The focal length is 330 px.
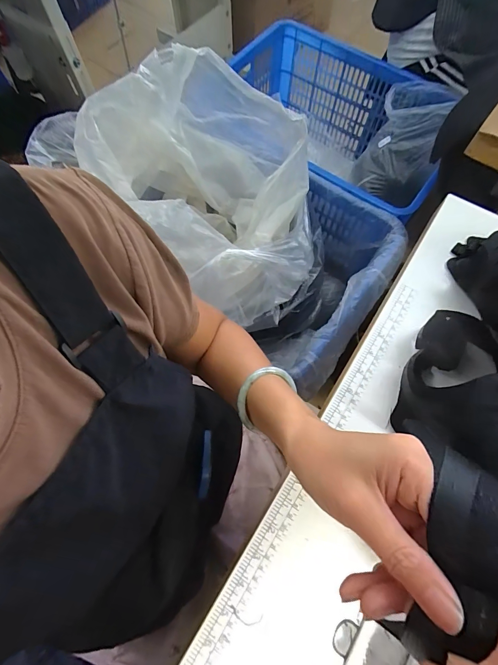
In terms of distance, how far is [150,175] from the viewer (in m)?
0.649

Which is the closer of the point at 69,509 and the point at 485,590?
the point at 485,590

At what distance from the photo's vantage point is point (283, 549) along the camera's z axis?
1.022 feet

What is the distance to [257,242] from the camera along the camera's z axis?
0.551m

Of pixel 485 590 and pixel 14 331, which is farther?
pixel 14 331

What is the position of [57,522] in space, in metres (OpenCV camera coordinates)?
(-0.114, 0.112, 0.195)

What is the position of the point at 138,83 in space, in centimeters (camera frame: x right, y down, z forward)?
(-17.8, -40.0, 53.0)

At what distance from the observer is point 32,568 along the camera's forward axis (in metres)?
0.191

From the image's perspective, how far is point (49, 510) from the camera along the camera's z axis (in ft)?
0.620

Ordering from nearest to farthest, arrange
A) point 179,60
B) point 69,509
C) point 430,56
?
point 69,509 → point 179,60 → point 430,56

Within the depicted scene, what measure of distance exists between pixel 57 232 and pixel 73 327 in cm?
5.2

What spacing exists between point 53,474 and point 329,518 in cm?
25.2

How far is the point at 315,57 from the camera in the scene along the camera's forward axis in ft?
3.038

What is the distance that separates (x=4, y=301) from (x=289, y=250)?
429mm

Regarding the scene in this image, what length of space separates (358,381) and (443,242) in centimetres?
22.0

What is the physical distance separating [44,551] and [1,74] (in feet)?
5.366

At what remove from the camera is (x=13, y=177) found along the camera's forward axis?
17.2 centimetres

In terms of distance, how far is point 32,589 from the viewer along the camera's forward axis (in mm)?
195

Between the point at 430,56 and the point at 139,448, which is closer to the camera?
the point at 139,448

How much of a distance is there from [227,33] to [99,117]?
1.420 m

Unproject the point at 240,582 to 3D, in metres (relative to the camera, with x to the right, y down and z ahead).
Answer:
(-0.008, 0.229, 0.303)

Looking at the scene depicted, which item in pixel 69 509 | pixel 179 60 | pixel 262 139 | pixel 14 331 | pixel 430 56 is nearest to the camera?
pixel 14 331

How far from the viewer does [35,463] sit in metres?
0.179
